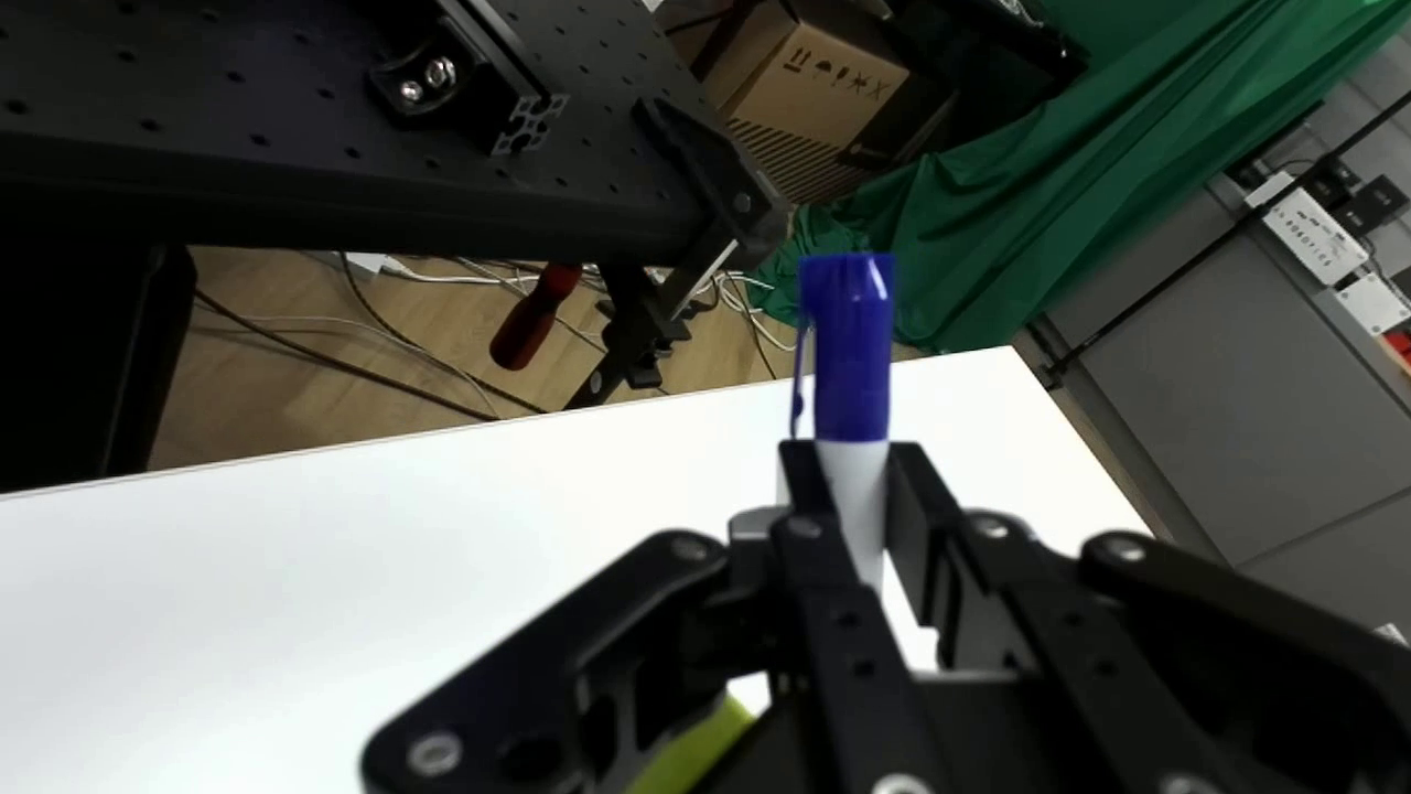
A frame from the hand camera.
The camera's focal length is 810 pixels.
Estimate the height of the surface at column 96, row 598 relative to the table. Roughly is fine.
0 in.

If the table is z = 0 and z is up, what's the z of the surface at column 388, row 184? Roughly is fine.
2 in.

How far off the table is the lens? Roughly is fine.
10 in.

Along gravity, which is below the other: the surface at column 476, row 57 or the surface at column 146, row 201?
The surface at column 146, row 201.

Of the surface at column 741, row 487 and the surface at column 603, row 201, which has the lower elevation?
The surface at column 741, row 487.

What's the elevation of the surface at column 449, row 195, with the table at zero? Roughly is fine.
2 in.

